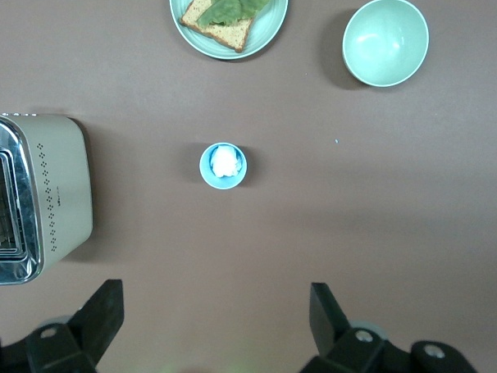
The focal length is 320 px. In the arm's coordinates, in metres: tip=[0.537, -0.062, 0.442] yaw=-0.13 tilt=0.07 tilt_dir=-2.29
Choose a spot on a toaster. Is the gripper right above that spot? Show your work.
Toaster: at (31, 180)
Where the gripper would land: (239, 183)
Error right in the image ≈ -0.287 m
Error up in the image ≈ 0.026 m
Image right, in the arm's axes = (cos(yaw), sin(yaw)) = (cos(-0.13), sin(-0.13)) = (0.992, -0.130)
Image up, in the arm's axes = (-sin(yaw), cos(yaw)) = (0.130, 0.992)
Move = error right × image right + error up × image up = -0.287 × (0.992, -0.130) + 0.026 × (0.130, 0.992) = (-0.281, 0.063) m
Target = tip + move = (0.537, -0.062) + (-0.281, 0.063) = (0.256, 0.001) m
Length of the move = √((-0.281)² + 0.063²) = 0.288 m
Lined up (within 0.02 m)? 0.288 ≥ 0.02, so no
